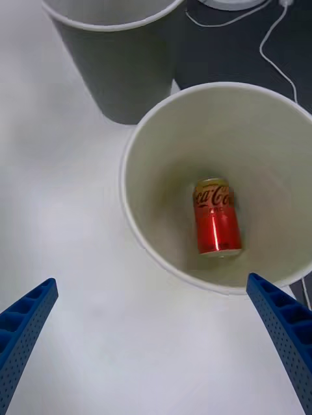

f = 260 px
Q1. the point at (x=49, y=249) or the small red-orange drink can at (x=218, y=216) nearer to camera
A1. the small red-orange drink can at (x=218, y=216)

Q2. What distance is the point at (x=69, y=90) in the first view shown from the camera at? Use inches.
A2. 22.6 inches

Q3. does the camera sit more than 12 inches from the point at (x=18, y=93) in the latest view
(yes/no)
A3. yes

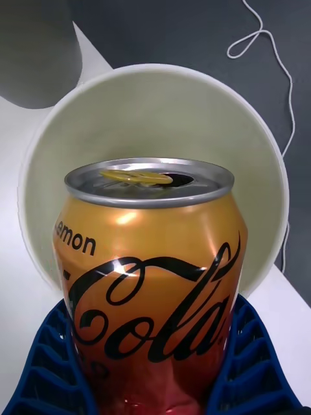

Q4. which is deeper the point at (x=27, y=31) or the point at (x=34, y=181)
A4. the point at (x=27, y=31)

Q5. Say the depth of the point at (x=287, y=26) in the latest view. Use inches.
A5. 47.5 inches

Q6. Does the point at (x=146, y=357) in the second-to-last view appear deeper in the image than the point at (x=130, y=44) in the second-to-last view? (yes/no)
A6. yes

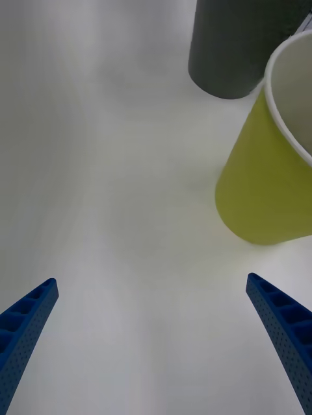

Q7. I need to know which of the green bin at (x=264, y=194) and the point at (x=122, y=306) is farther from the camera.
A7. the point at (x=122, y=306)

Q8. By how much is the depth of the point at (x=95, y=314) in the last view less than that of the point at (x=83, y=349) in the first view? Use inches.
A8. 2.3 inches

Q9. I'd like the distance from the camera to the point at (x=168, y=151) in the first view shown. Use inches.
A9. 13.1 inches

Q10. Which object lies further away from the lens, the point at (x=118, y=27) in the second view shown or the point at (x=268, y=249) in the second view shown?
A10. the point at (x=118, y=27) in the second view shown

